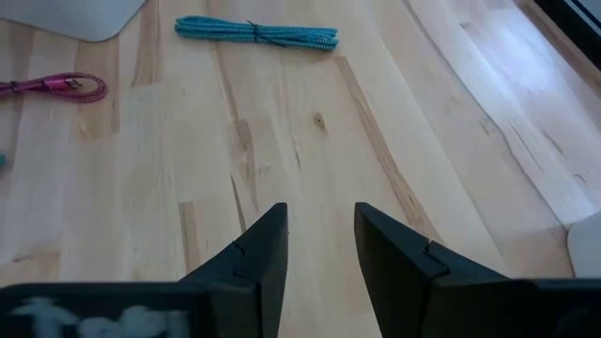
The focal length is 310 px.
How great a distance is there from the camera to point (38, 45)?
1.029ft

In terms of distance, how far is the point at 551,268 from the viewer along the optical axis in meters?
0.214

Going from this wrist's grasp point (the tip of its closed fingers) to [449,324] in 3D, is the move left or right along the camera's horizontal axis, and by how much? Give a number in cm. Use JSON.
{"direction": "right", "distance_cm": 1.7}

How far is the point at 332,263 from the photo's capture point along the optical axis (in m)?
0.217

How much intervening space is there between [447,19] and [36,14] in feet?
1.404

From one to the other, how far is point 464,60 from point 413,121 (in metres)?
0.096

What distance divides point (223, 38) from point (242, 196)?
0.174 meters

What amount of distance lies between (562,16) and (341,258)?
1.136 ft

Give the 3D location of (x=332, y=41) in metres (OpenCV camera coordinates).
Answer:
(0.034, -0.123, 0.298)

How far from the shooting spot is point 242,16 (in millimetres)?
330

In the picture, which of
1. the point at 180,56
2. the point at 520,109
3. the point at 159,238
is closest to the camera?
the point at 159,238

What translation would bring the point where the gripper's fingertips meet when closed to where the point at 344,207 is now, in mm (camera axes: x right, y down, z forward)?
(25, 12, 126)

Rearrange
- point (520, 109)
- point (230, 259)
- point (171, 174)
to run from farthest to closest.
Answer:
point (520, 109) → point (171, 174) → point (230, 259)

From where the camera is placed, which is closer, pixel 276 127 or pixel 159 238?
pixel 159 238

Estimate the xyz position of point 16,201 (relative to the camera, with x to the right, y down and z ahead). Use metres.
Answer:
(-0.223, 0.027, 0.239)

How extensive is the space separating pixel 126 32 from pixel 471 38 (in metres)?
0.362

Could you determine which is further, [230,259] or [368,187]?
[368,187]

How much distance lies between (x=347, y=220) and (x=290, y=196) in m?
0.047

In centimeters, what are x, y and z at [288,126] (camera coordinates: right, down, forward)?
(-0.9, -3.6, 26.8)

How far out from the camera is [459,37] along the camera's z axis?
314mm

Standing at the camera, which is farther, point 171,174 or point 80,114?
point 80,114

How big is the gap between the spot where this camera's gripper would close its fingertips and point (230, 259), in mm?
51

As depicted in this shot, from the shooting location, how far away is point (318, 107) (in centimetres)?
27.6

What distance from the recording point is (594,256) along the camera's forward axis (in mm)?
193

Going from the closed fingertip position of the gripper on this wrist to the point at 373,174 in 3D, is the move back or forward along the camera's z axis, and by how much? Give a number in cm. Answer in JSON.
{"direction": "forward", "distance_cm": 13.8}

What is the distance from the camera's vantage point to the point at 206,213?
234 mm

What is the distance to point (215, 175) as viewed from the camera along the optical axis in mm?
248
